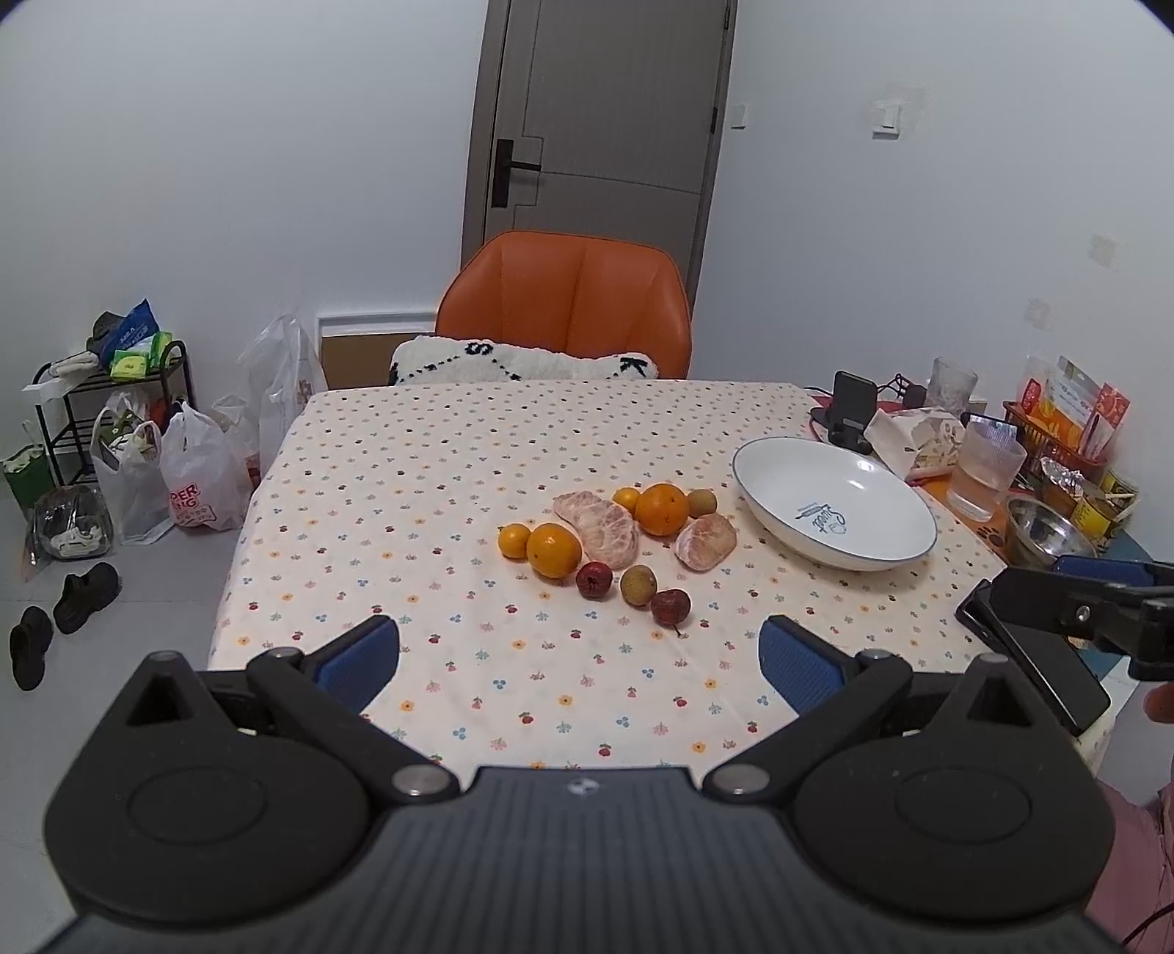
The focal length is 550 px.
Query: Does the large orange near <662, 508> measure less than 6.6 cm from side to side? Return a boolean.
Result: true
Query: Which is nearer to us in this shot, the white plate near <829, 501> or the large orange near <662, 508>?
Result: the large orange
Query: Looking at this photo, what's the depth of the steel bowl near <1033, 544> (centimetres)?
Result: about 41.2 cm
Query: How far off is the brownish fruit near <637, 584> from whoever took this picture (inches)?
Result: about 14.1 in
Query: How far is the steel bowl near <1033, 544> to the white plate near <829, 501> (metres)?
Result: about 0.235 m
